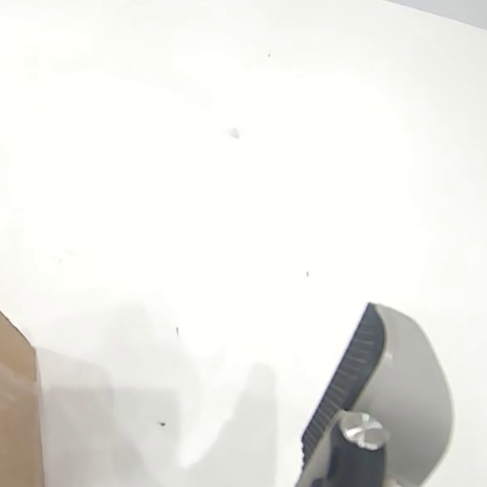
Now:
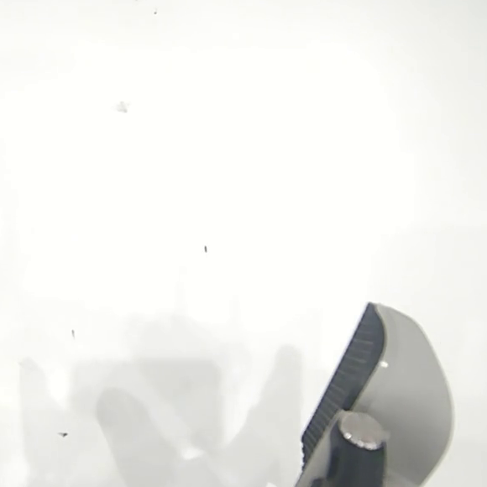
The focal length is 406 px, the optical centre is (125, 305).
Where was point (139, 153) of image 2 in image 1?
[248, 177]
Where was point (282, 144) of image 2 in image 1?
[380, 193]
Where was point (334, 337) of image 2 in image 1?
hidden
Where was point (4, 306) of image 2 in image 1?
[109, 294]
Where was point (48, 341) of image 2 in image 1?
[151, 334]
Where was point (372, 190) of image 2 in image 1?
[457, 247]
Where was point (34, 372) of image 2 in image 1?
[135, 361]
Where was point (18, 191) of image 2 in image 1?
[129, 191]
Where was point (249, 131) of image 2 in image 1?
[351, 176]
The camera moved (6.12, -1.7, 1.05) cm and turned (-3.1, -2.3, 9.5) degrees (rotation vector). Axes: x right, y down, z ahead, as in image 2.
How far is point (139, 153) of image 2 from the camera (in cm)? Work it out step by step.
Match in image 1: (248, 177)
Lens distortion: small
Corrected for the turn = (248, 177) rotated by (3.1, 2.3, -9.5) degrees = (243, 130)
Disparity in x = 243 - 139 = 104 px
Pixels from centre = 243 - 125 = 118 px
Depth = (focal length * move right - pixels from centre * move ahead) / disparity = (406 * 6.12 - 118 * 1.05) / 104 = (2484.72 - 123.9) / 104 = 2360.82 / 104 = 22.7 cm
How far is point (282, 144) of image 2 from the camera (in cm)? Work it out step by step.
Match in image 1: (380, 193)
Lens distortion: small
Corrected for the turn = (380, 193) rotated by (3.1, 2.3, -9.5) degrees = (383, 122)
Disparity in x = 383 - 282 = 101 px
Pixels from centre = 383 - 125 = 258 px
Depth = (focal length * move right - pixels from centre * move ahead) / disparity = (406 * 6.12 - 258 * 1.05) / 101 = (2484.72 - 270.9) / 101 = 2213.82 / 101 = 21.9 cm
